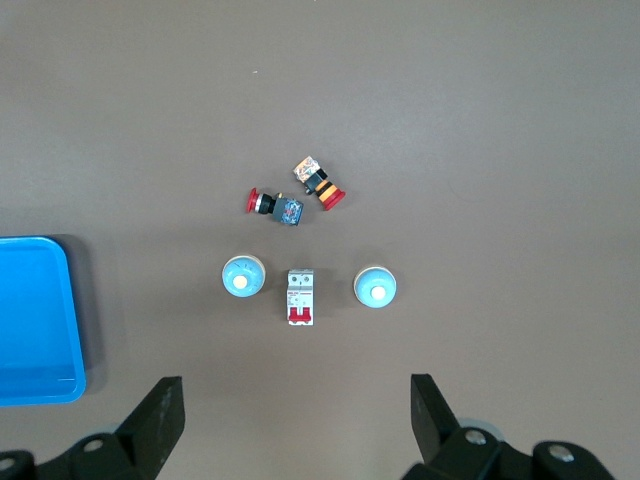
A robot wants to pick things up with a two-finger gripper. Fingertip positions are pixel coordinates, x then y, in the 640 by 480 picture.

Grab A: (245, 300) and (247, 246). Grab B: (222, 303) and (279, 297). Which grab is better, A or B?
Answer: A

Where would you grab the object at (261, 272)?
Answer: [[223, 257], [267, 289]]

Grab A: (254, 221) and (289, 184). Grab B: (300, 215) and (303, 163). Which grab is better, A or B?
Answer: A

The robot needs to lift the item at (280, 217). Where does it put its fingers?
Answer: [[271, 223], [282, 187]]

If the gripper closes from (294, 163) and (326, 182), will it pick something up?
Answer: No

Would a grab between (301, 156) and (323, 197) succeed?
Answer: No

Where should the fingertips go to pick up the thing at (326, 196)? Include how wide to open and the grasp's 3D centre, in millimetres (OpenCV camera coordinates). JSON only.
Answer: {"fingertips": [[302, 156], [344, 202]], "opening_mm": 90, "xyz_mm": [2, -90, 562]}

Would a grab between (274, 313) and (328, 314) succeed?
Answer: Yes

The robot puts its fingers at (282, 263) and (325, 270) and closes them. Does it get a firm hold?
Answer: No

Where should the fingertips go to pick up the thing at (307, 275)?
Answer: [[282, 296], [319, 296]]

